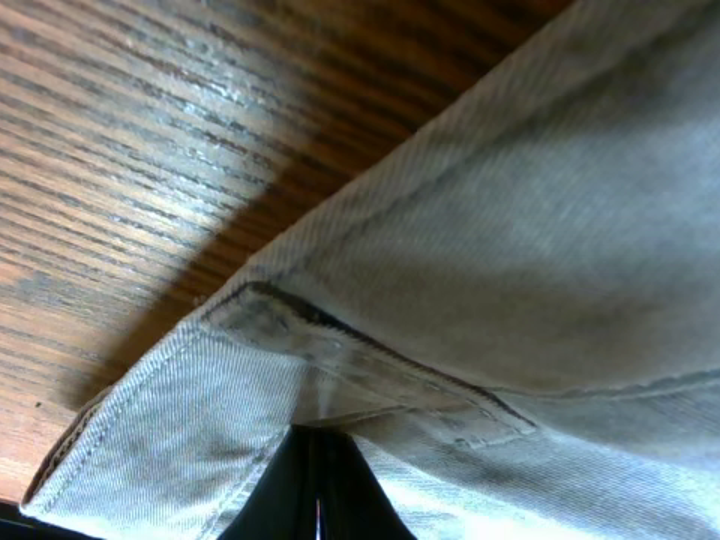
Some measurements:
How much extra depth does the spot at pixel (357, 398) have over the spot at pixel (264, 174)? I'd say 1.0 in.
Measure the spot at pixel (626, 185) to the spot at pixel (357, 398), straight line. Estimated: 1.9 in.
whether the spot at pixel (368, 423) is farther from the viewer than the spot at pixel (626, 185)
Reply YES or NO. YES
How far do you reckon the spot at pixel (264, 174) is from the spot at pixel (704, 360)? I'd say 2.2 in.
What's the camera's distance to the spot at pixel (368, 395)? It's 3.0 in away.
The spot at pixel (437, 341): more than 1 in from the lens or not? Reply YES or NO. YES
